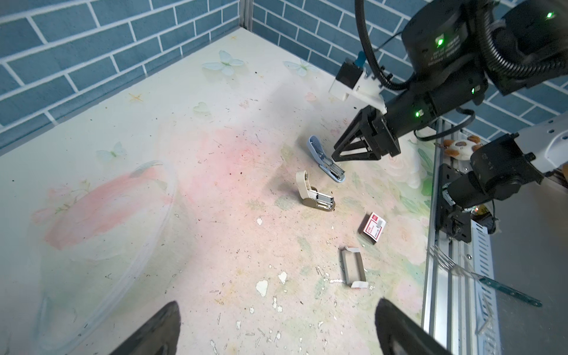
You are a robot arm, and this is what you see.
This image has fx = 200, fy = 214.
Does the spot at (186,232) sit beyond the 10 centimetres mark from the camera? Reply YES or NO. YES
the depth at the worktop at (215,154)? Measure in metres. approx. 0.400 metres
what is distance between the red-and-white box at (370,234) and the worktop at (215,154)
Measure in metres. approx. 0.330 metres
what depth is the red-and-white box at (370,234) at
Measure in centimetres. approx. 36.6 centimetres
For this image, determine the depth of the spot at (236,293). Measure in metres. approx. 0.289 metres
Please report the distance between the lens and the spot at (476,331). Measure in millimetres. approx. 330 millimetres
